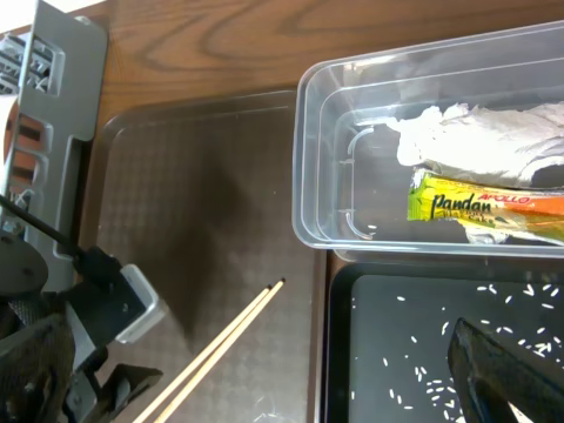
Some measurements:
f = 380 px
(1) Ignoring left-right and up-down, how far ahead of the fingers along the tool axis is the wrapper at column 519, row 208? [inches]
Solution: 7.0 in in the pointing direction.
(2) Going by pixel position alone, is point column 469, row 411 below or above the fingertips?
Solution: Point column 469, row 411 appears below the fingertips in the image.
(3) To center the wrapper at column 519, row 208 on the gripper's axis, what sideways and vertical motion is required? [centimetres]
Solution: Move the gripper 18.9 cm right and 4.1 cm down.
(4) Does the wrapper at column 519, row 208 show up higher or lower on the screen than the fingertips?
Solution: In the 2D image, the wrapper at column 519, row 208 appears higher than the fingertips.
